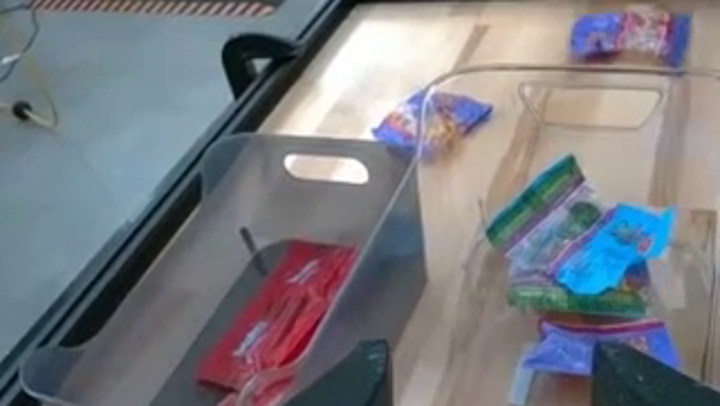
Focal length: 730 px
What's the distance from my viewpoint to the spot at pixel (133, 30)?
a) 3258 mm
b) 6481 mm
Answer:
a)
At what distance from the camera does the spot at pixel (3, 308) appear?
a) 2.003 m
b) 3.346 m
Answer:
a)
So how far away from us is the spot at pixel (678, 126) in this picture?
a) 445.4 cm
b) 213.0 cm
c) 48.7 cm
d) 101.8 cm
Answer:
c)
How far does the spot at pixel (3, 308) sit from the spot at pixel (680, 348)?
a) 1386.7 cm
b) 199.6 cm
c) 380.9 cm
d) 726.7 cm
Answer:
b)
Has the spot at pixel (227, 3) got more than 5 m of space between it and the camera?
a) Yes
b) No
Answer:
b)
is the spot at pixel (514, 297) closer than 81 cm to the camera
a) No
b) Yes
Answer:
b)
